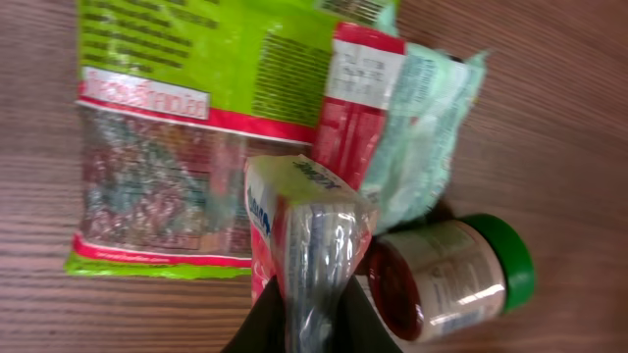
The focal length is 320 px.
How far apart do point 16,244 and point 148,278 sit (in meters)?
0.063

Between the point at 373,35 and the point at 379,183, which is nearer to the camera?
the point at 373,35

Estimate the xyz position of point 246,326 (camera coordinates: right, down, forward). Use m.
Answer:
(-0.014, 0.030, 0.064)

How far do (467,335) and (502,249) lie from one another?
164 mm

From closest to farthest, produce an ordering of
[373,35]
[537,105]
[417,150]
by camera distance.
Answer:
[373,35] → [417,150] → [537,105]

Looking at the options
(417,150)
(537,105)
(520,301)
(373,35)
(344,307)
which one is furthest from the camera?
(537,105)

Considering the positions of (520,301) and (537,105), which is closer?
(520,301)

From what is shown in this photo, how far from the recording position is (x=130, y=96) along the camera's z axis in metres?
0.127

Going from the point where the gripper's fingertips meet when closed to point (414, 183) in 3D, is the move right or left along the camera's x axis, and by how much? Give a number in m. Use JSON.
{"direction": "right", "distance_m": 0.058}

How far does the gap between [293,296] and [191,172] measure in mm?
91

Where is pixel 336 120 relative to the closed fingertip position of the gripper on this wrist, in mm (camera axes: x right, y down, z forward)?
(11, -59, 48)

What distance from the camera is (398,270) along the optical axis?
18.2cm

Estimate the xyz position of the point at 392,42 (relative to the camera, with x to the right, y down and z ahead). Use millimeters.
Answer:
(34, -59, 139)

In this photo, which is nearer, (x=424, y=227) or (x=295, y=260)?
(x=295, y=260)

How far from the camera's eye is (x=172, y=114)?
0.133m

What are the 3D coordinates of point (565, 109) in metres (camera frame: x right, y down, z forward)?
(0.195, -0.053, 0.245)

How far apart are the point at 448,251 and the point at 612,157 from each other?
0.225 metres

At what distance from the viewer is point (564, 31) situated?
21.9cm

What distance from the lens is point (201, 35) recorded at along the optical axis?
0.131 m

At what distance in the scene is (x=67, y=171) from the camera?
15.1cm

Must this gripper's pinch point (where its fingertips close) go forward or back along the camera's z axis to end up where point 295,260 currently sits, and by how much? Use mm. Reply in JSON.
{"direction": "back", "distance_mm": 20}

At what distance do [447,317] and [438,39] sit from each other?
161 mm

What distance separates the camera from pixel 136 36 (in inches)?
4.81

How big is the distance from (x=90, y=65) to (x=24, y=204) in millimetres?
81

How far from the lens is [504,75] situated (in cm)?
21.5

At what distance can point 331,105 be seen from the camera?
142 millimetres

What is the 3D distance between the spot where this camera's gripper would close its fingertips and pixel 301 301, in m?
0.021
